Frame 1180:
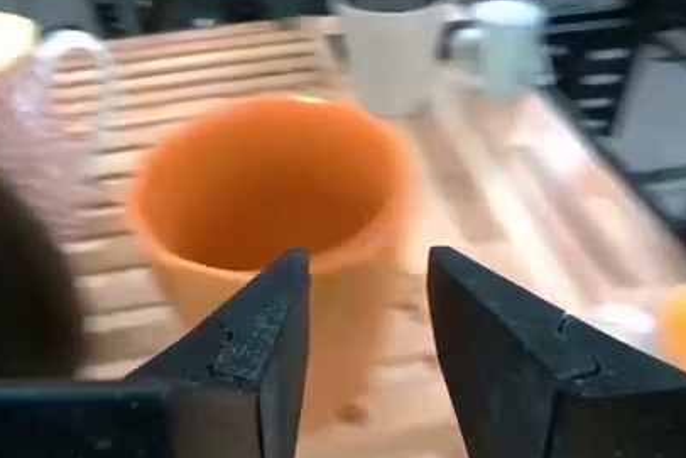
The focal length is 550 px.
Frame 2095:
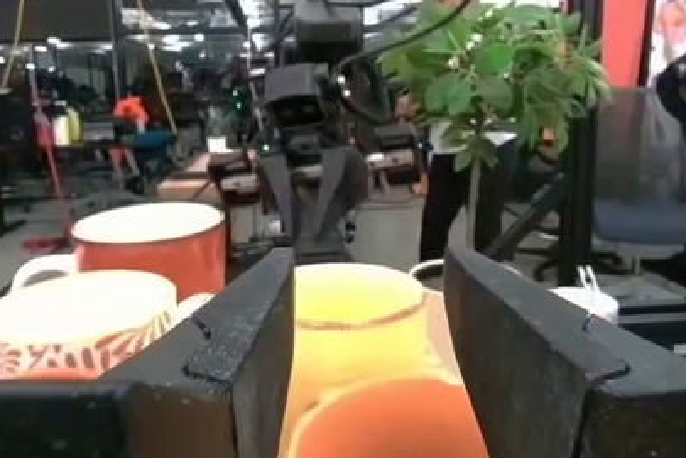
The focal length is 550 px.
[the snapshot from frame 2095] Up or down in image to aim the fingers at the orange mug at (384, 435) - Down
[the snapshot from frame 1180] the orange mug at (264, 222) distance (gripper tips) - 103 mm
